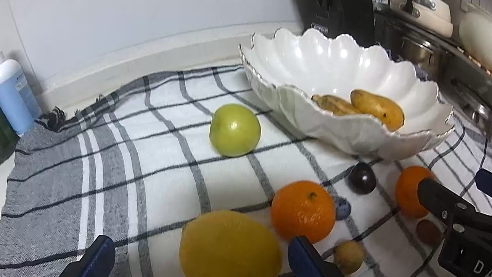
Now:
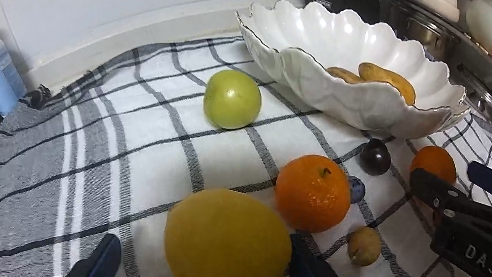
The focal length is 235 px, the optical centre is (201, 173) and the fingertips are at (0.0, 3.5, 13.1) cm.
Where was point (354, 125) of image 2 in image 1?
[344, 150]
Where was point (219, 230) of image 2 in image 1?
[223, 243]
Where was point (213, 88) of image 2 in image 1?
[217, 121]
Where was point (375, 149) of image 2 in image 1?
[362, 171]
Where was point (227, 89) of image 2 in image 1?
[230, 123]
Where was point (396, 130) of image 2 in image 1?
[383, 153]
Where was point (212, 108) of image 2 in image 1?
[217, 138]
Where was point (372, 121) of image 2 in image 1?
[359, 147]
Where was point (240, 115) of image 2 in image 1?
[241, 144]
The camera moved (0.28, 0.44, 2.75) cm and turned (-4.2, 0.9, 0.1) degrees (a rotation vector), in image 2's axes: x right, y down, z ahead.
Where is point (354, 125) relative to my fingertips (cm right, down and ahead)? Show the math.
In image 1: (344, 150)
Lens distortion: too large to triangulate
Depth by eye: about 16.4 cm
Right of the camera: about 12.9 cm
Down from the camera: about -4.0 cm
Offset = (right, down, depth) - fingertips = (12.9, -4.0, 16.4) - (0.0, 3.5, 13.1) = (12.9, -7.5, 3.3) cm
Between the fingers? no
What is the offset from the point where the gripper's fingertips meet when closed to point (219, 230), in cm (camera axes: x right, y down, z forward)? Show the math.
In image 1: (223, 243)
Lens distortion: small
Without the rotation = (223, 243) rotated by (4.2, -0.9, -0.1) degrees = (219, 224)
Disparity in y = 224 - 230 = -6 px, too small to triangulate
Depth by eye: about 8.9 cm
Right of the camera = (x - centre x) * depth / focal length = (219 - 201) * 8.9 / 235 = 0.7 cm
Down from the camera = (y - centre y) * depth / focal length = (230 - 173) * 8.9 / 235 = 2.2 cm
Offset = (right, down, depth) - fingertips = (0.7, 2.2, 8.9) - (0.0, 3.5, 13.1) = (0.7, -1.3, -4.2) cm
Between the fingers? no
